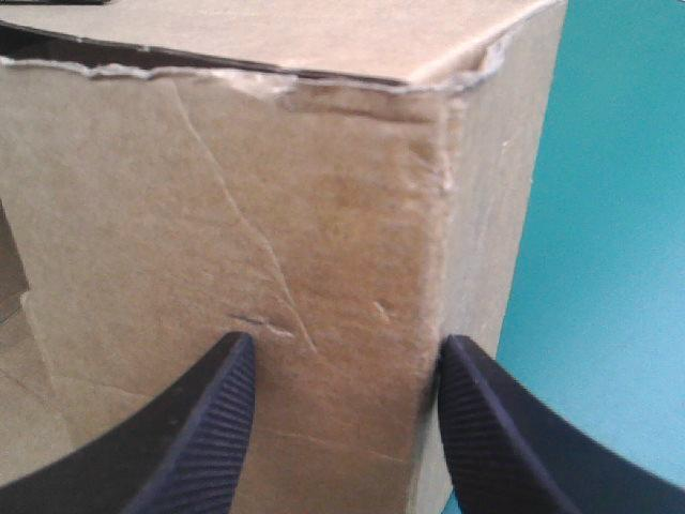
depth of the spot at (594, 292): 11.0 in
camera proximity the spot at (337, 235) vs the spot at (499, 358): The spot at (337, 235)
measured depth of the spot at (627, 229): 11.8 in
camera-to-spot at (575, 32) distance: 16.5 in
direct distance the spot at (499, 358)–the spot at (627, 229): 4.3 in
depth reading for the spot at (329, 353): 4.5 in
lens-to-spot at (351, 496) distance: 5.2 in
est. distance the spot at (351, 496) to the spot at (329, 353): 1.7 in
